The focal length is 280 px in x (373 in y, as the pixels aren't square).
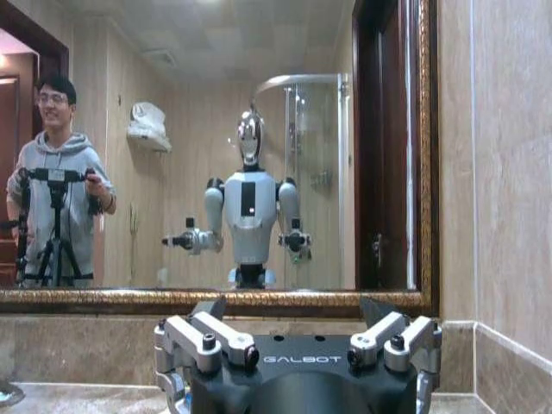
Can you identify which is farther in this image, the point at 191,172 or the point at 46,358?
the point at 191,172

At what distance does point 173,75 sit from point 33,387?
55.16 inches

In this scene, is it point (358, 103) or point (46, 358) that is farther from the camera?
point (358, 103)

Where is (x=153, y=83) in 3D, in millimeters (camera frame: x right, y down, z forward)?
(-727, -563, 1637)

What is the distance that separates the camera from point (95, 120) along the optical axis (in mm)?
1321

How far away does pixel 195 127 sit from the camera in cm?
177.6

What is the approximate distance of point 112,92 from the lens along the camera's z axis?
1.36 meters

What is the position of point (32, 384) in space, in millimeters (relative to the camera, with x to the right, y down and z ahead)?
(-546, 289, 624)

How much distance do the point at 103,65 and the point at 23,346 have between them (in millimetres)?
1061

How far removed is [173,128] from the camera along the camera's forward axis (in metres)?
1.78

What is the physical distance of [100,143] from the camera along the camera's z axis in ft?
4.34

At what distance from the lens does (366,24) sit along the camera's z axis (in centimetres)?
109.7

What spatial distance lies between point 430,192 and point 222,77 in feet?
4.59

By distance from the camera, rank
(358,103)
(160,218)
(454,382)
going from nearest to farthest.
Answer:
1. (454,382)
2. (358,103)
3. (160,218)

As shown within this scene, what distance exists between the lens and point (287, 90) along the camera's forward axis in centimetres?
150.6

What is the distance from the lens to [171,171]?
177.1cm

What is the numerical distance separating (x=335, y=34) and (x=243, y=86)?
2.025 ft

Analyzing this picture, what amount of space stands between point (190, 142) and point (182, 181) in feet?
0.62

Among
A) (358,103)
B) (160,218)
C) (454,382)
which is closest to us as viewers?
(454,382)

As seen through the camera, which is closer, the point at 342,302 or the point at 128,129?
the point at 342,302

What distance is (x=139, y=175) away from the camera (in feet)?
5.16

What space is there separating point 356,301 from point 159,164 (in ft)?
4.84

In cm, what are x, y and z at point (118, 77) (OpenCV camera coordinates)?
(-79.2, -50.3, 139.4)
